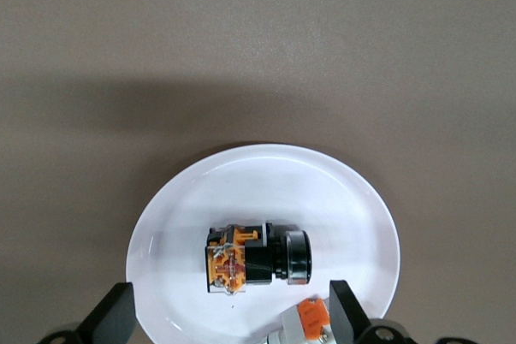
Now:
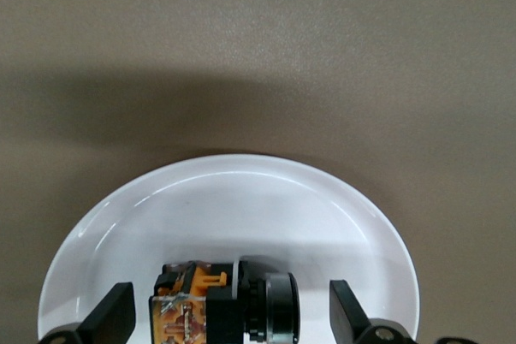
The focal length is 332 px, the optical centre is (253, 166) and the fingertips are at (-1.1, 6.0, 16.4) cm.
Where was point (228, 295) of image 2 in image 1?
[260, 244]
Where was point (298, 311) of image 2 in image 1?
[310, 256]
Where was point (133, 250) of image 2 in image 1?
[188, 217]
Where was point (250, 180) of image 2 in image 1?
[273, 163]
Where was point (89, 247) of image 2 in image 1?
[158, 216]
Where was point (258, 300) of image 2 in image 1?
[281, 248]
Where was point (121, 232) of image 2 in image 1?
[180, 204]
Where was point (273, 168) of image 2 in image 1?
[289, 153]
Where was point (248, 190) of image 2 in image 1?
[271, 170]
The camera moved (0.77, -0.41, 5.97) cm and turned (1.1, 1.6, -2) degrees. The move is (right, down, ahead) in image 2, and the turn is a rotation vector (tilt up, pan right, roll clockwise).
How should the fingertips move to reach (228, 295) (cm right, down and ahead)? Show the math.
Same point in image 1: (260, 244)
Lens distortion: small
With the camera's turn undone = (260, 244) rotated by (-1.1, -1.6, 2) degrees = (248, 251)
Disparity in y = 251 − 295 = -44 px
Pixels from centre = 251 − 166 = 85 px
Depth = (focal length × move down − pixels from centre × move ahead) ÷ disparity = (332 × (-0.41) − 85 × 5.97) ÷ (-44) = (-136.12 − 507.45) ÷ (-44) = -643.57 ÷ (-44) = 14.6 cm
Right of the camera = (x − centre x) × depth ÷ focal length = (228 − 253) × 14.6 ÷ 332 = -1.1 cm
Down from the camera = (y − centre y) × depth ÷ focal length = (295 − 166) × 14.6 ÷ 332 = 5.7 cm
From the fingertips = (right, down, depth) − fingertips = (-1.1, 5.7, 14.6) − (-1.1, 6.0, 16.4) = (0.0, -0.3, -1.8) cm
If I closed now, would that point be between the fingertips? yes
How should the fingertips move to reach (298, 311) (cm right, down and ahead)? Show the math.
Same point in image 1: (310, 256)
Lens distortion: small
With the camera's turn undone = (310, 256) rotated by (-1.1, -1.6, 2) degrees = (298, 264)
Disparity in y = 264 − 311 = -47 px
Pixels from centre = 264 − 166 = 98 px
Depth = (focal length × move down − pixels from centre × move ahead) ÷ disparity = (332 × (-0.41) − 98 × 5.97) ÷ (-47) = (-136.12 − 585.06) ÷ (-47) = -721.18 ÷ (-47) = 15.3 cm
Right of the camera = (x − centre x) × depth ÷ focal length = (298 − 253) × 15.3 ÷ 332 = 2.1 cm
Down from the camera = (y − centre y) × depth ÷ focal length = (311 − 166) × 15.3 ÷ 332 = 6.7 cm
From the fingertips = (right, down, depth) − fingertips = (2.1, 6.7, 15.3) − (-1.1, 6.0, 16.4) = (3.2, 0.7, -1.1) cm
If I closed now, would that point be between the fingertips? maybe
